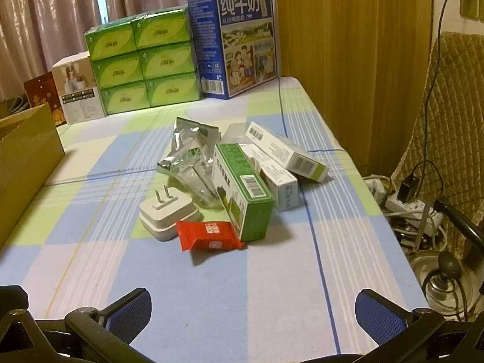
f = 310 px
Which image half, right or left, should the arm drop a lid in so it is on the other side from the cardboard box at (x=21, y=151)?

right

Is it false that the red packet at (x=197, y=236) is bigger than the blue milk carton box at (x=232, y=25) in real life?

yes

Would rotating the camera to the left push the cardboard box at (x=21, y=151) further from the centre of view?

no

